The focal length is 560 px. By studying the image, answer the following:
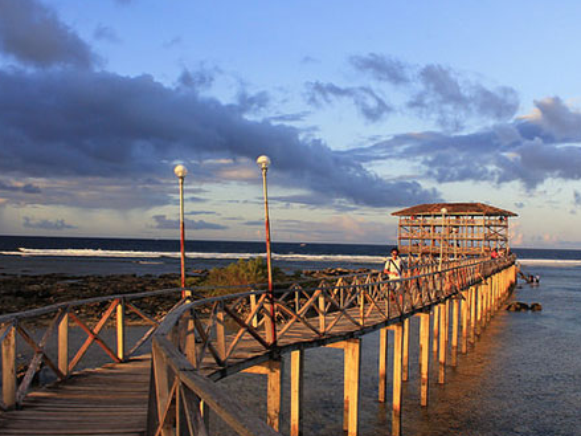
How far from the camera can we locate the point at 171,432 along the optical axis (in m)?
4.53

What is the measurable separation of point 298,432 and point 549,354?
1685cm

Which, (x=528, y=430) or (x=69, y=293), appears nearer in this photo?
(x=528, y=430)

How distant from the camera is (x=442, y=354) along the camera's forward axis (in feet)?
65.6

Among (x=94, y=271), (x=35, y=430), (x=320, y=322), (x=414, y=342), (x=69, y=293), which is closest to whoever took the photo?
(x=35, y=430)

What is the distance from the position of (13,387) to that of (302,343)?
537cm

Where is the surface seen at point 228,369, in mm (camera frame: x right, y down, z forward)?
(-998, 2445, 9187)

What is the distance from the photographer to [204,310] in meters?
30.1

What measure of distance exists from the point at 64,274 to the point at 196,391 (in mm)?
60116

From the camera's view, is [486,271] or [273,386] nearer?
[273,386]

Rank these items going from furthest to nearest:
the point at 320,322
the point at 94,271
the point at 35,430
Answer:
the point at 94,271 > the point at 320,322 > the point at 35,430

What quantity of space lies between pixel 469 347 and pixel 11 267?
62.7m

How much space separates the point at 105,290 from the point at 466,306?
28709 mm

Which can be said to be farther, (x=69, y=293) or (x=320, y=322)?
(x=69, y=293)

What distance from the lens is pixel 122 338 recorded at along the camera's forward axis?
416 inches

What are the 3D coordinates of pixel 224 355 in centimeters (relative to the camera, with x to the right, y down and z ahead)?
(-109, 229, 942)

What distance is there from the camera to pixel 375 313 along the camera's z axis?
1765 centimetres

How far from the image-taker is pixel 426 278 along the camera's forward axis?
62.2 feet

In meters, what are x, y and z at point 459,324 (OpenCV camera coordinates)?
(9.77, 6.12, 31.88)

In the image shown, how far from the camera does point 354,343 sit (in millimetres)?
13288

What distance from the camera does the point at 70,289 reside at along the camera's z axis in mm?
43591

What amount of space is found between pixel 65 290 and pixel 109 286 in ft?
15.3

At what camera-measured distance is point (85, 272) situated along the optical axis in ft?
218
